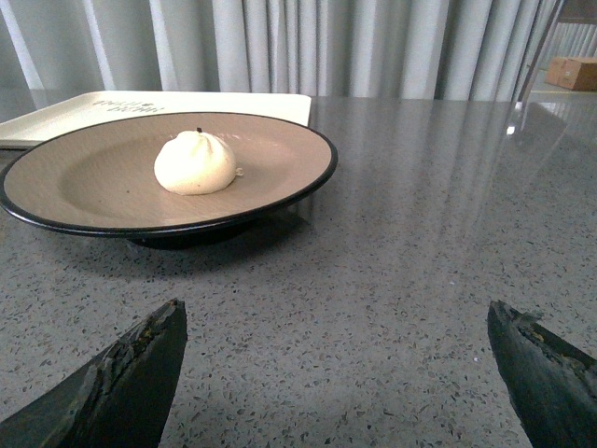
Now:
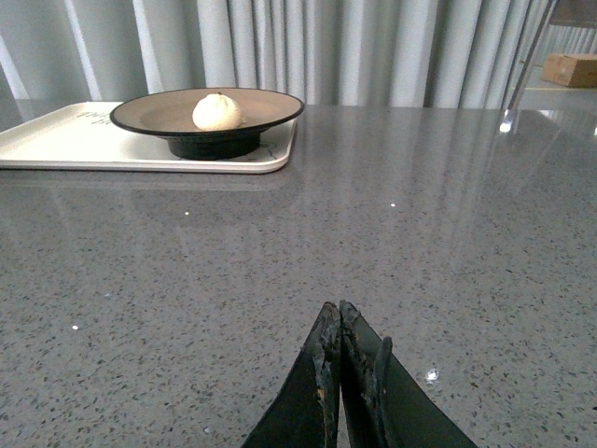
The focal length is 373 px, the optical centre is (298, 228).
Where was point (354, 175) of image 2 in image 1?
[371, 157]
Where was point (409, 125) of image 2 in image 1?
[421, 115]
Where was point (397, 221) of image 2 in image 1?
[417, 198]
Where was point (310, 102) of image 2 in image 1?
[321, 93]
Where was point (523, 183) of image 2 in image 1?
[538, 166]
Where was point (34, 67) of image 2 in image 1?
[49, 58]
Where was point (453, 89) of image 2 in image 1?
[464, 81]
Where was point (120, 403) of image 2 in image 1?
hidden
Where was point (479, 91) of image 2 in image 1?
[490, 84]
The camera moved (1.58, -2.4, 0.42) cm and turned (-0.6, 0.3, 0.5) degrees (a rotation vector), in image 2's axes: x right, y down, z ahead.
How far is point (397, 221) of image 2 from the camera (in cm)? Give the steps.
Same point in image 1: (417, 198)
Lens distortion: small
Corrected for the turn = (417, 198) rotated by (0.6, -0.3, -0.5) degrees = (415, 193)
Parallax in y = 193 - 221 = -28 px
Pixels from centre = 193 - 228 = -35 px
Depth = (focal length · move down - pixels from centre · move ahead) / parallax = (373 · (-2.4) - (-35) · 0.42) / (-28) = (-895.2 - (-14.7)) / (-28) = -880.5 / (-28) = 31.4 cm
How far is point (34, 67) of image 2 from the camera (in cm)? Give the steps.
Same point in image 1: (49, 58)
Lens distortion: small
Corrected for the turn = (49, 58) rotated by (0.6, -0.3, -0.5) degrees = (43, 55)
Parallax in y = 55 - 67 = -12 px
Pixels from centre = 55 - 228 = -173 px
Depth = (focal length · move down - pixels from centre · move ahead) / parallax = (373 · (-2.4) - (-173) · 0.42) / (-12) = (-895.2 - (-72.66)) / (-12) = -822.54 / (-12) = 68.5 cm
